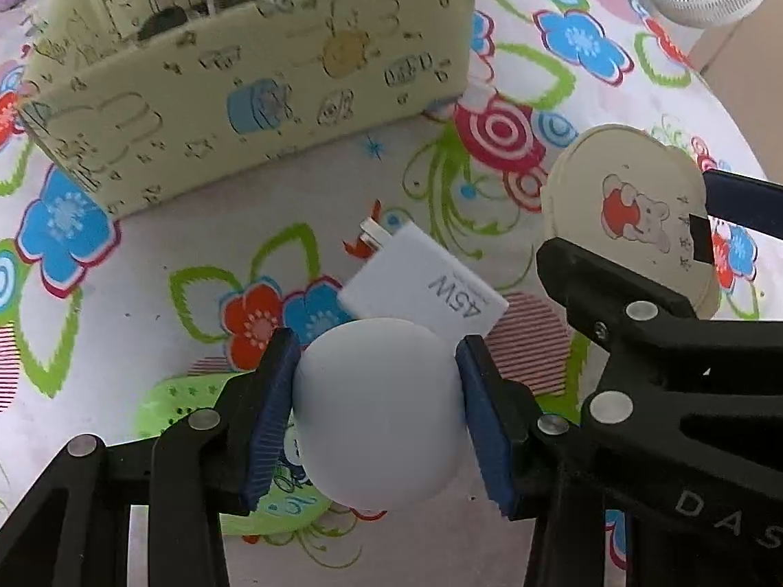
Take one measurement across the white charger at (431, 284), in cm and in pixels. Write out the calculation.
Real size ≈ 6.0 cm
Opposite edges: (365, 263), (507, 310)
Size in the image = √((507 − 365)² + (310 − 263)²) = 150 px
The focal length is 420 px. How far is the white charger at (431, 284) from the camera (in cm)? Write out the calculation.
Distance = focal length × real size / size in the image = 420 × 6.0 / 150 = 16.8 cm
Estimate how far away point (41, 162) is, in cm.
21.5
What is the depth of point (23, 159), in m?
0.216
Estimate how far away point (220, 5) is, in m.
0.235
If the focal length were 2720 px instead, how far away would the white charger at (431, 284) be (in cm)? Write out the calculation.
Distance = focal length × real size / size in the image = 2720 × 6.0 / 150 = 108.8 cm
